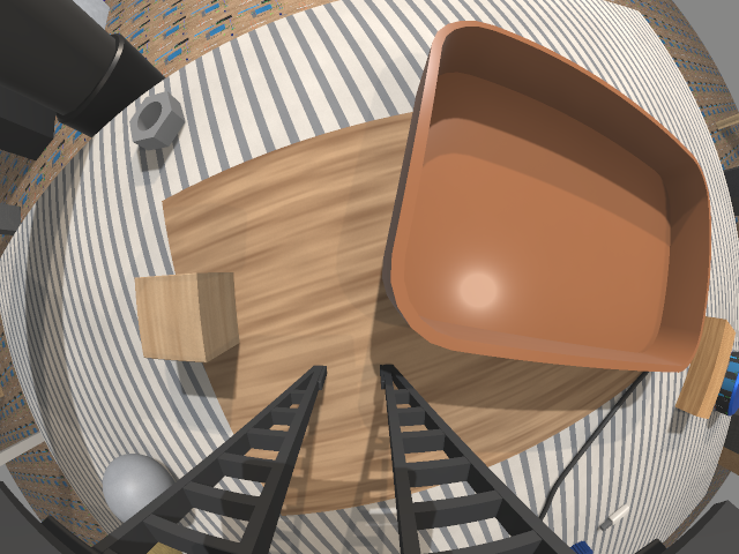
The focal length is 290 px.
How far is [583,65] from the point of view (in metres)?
0.142

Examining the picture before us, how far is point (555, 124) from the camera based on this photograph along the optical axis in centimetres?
14.0

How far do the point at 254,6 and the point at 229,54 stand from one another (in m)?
1.208

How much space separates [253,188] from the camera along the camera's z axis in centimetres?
14.0

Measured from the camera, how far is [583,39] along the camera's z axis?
0.142 meters

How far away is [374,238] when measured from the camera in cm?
14.2

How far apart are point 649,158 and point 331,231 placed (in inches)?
9.40

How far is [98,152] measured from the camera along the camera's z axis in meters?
0.136

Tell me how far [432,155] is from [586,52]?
19.3 centimetres

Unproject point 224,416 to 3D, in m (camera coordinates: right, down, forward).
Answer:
(-0.085, 0.081, 0.143)

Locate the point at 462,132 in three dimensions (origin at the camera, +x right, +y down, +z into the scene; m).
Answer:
(0.050, -0.078, 0.139)

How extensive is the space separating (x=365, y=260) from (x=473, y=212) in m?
0.060

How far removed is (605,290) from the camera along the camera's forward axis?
0.143m

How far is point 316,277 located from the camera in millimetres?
142
